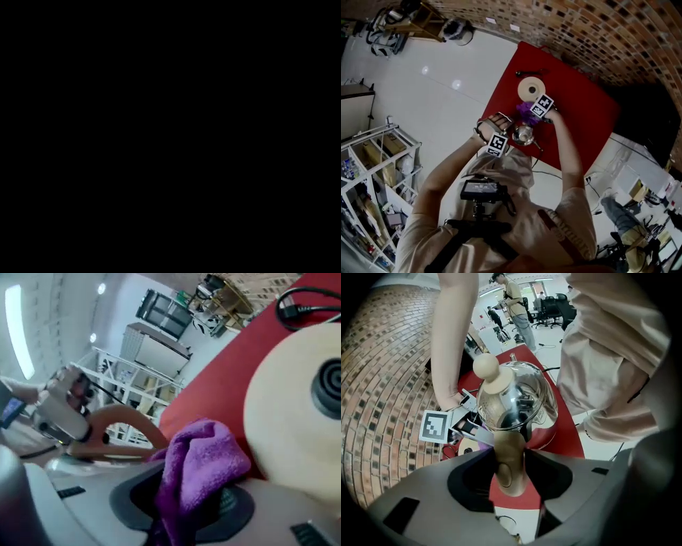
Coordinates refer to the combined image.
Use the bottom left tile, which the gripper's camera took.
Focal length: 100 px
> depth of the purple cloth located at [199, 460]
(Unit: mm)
Approximately 70 millimetres.
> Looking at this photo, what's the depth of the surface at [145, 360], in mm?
2660 millimetres or so.
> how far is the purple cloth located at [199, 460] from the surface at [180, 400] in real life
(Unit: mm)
Straight line: 223 millimetres.
